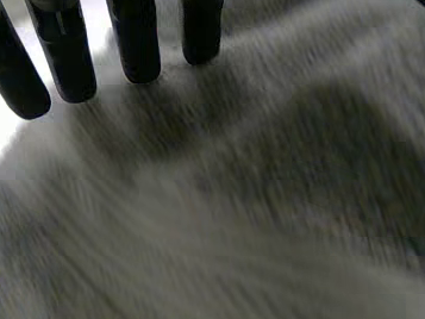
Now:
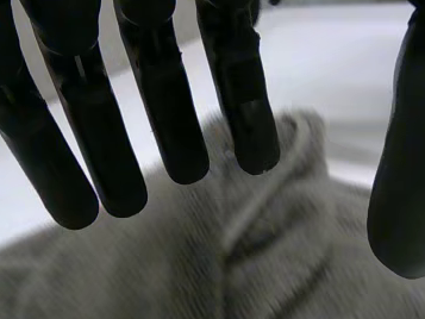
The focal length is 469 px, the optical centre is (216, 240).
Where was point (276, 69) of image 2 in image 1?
out of view
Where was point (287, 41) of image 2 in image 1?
out of view
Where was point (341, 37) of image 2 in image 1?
out of view
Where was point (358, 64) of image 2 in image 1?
out of view
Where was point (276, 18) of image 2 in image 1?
out of view
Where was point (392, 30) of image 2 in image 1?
out of view
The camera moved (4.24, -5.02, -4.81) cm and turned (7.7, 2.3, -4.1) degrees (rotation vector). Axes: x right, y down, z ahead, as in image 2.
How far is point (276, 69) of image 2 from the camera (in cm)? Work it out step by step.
Same point in image 1: out of view, so can't triangulate
Depth by eye ≈ 62.5 cm
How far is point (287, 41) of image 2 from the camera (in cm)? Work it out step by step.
Same point in image 1: out of view, so can't triangulate
Depth by eye ≈ 73.4 cm
